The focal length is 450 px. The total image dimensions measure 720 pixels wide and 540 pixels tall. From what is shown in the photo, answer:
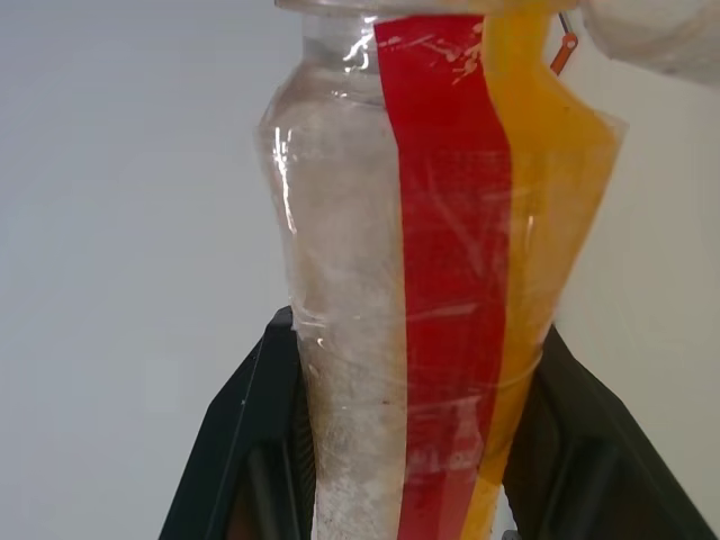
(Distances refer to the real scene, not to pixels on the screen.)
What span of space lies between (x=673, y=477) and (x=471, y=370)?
0.106ft

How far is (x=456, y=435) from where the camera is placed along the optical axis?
6.7 centimetres

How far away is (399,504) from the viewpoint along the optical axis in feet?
0.243

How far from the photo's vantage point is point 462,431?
0.219 ft

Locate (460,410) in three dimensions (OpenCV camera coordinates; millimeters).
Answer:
(15, 20, 65)

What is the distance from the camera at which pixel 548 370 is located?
0.211 ft

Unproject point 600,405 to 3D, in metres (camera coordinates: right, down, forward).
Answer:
(0.034, 0.019, 0.062)

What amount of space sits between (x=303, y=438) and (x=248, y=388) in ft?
0.037

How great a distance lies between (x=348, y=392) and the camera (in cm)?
6.7

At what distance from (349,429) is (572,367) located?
35mm

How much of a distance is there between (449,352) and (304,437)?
0.084ft

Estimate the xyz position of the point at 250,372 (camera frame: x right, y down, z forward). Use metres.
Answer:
(-0.017, 0.015, 0.068)

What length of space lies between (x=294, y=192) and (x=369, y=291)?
0.017 metres

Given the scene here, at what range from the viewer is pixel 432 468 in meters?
0.070

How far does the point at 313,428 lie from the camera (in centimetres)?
7.1

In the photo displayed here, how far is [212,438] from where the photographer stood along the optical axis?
0.061 metres

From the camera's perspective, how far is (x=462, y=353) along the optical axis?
0.204 feet
